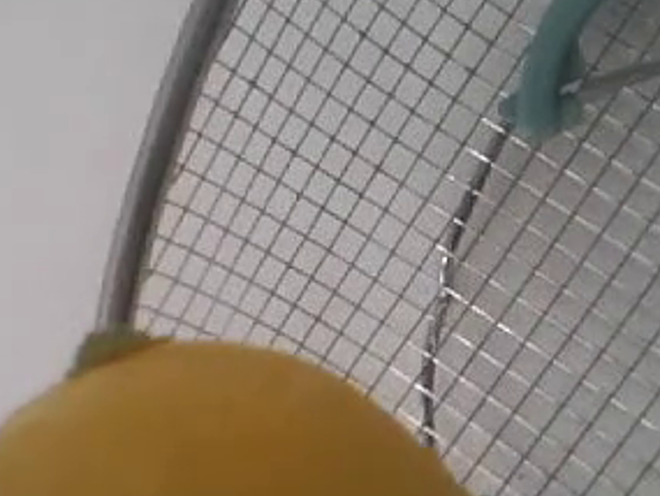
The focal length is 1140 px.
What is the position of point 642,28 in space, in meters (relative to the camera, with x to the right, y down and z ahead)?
(0.058, -0.041, 0.227)

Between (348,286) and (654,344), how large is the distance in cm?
5.9

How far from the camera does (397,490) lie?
0.09m

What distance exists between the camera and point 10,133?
26.3 cm

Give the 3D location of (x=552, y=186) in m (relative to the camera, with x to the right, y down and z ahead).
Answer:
(0.043, -0.012, 0.231)

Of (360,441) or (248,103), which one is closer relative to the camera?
(360,441)

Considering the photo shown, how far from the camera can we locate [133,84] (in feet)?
0.84

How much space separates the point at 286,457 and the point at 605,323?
5.79 inches

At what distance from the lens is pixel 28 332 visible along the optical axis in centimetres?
26.1

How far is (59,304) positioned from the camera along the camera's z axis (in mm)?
259

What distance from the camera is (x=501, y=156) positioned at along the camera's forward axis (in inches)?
9.20

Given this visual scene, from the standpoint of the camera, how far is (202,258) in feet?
0.81

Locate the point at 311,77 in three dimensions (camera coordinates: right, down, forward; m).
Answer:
(-0.004, -0.035, 0.238)

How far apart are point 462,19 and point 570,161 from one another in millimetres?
35

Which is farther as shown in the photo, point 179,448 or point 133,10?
point 133,10

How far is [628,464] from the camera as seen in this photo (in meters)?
0.22

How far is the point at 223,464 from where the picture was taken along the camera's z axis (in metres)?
0.09

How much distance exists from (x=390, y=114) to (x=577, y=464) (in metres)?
0.08

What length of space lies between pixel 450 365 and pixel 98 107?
0.10 meters

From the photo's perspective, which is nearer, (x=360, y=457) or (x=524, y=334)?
(x=360, y=457)

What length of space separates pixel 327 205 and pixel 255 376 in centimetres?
14.1
